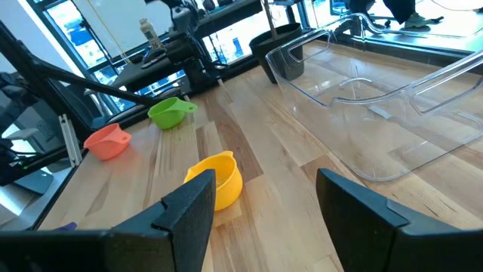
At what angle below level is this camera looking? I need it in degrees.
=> 30 deg
